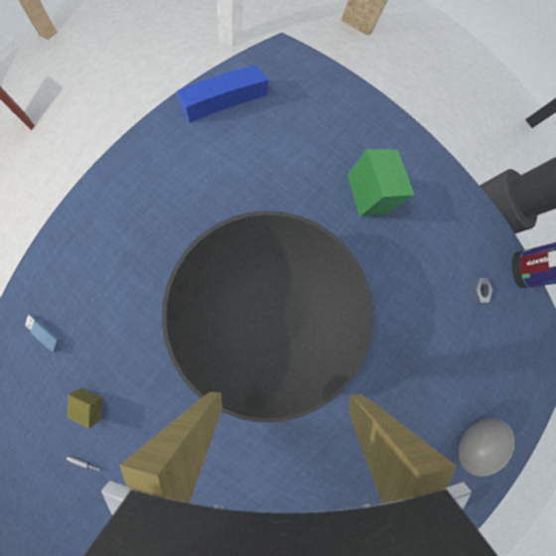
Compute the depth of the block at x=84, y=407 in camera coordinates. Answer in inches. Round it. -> approx. 6 in
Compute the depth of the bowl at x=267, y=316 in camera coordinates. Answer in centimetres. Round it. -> approx. 20 cm
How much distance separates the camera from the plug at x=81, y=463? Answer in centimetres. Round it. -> approx. 16 cm
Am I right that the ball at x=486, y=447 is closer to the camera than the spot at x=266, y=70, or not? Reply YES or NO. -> YES
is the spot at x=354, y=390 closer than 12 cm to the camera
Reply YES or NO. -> NO
